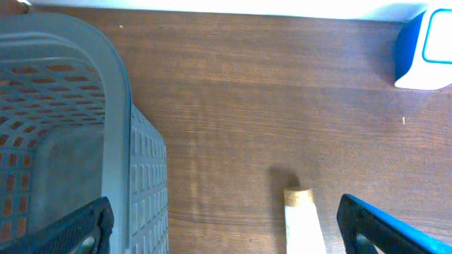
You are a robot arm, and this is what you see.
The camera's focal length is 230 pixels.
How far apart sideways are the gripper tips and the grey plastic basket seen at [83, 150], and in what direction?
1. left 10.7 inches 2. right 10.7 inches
1

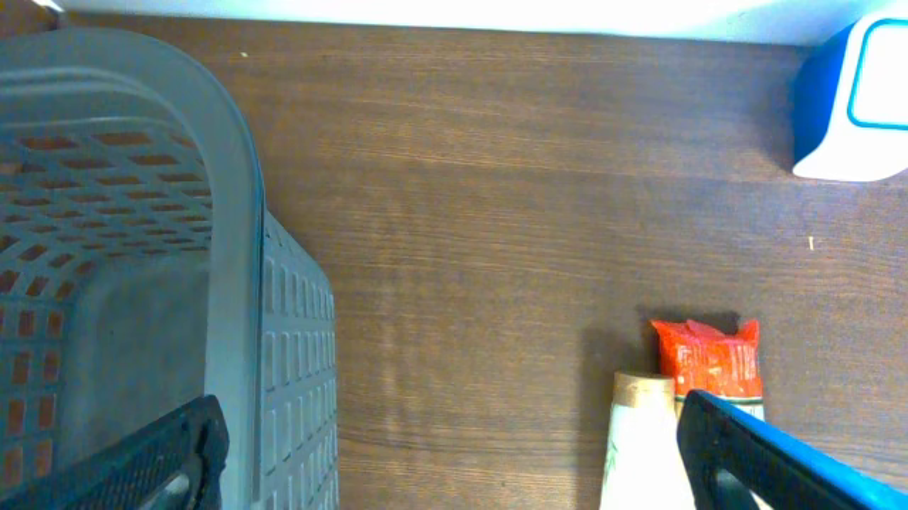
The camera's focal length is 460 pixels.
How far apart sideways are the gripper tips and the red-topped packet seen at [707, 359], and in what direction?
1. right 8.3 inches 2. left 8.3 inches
1

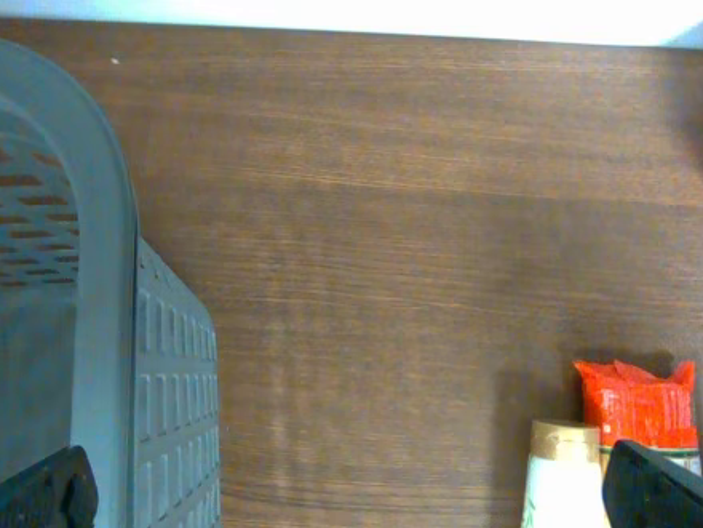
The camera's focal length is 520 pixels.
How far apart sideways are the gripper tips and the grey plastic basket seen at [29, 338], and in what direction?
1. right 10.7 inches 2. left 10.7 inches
2

